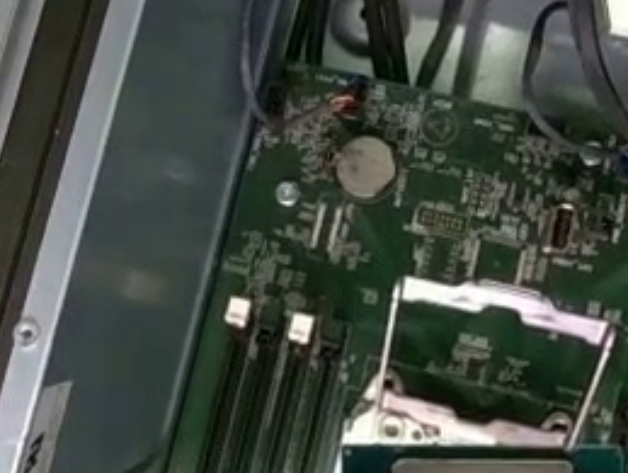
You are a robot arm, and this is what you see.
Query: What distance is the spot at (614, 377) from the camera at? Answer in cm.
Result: 30.6 centimetres from the camera.
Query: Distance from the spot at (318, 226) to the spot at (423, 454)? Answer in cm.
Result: 15.7 centimetres
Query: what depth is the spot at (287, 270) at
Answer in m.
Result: About 0.316 metres.
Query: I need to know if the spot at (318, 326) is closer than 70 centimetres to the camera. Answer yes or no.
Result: yes
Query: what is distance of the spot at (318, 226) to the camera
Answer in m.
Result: It's about 0.314 metres away.
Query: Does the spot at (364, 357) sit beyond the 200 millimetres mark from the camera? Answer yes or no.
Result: yes
